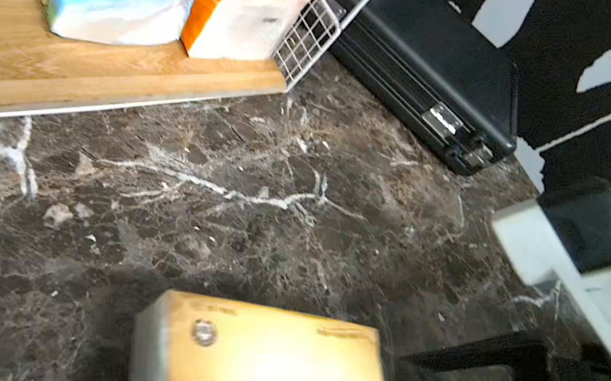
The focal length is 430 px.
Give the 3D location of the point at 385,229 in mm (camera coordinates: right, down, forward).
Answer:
(62, 29, 405)

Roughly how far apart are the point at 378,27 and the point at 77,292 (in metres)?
0.38

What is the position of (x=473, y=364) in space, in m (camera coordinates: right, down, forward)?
(0.085, 0.087, 0.279)

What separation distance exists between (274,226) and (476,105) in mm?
278

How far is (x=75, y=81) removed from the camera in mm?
242

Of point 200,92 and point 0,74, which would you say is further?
point 200,92

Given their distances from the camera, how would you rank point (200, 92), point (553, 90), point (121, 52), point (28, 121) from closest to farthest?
point (28, 121), point (121, 52), point (200, 92), point (553, 90)

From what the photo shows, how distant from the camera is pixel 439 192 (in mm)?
495

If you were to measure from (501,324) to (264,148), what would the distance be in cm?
25.5

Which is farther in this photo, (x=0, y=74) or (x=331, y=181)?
(x=331, y=181)

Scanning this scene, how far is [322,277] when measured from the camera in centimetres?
32.8

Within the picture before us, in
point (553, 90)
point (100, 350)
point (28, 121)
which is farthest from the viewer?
point (553, 90)

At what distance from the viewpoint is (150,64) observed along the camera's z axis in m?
0.29

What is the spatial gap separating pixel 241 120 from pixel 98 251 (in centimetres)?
16.7

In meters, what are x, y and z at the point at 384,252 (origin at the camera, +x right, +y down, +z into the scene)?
(0.058, 0.046, 0.388)

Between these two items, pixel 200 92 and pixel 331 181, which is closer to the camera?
pixel 200 92

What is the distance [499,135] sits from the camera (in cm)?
49.5

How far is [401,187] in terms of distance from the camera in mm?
453

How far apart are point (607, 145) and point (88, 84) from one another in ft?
2.23

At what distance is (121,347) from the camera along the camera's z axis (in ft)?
0.69

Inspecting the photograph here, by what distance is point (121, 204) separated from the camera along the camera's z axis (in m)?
0.24

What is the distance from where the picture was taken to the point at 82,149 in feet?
0.79

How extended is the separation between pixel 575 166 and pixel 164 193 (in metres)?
0.63
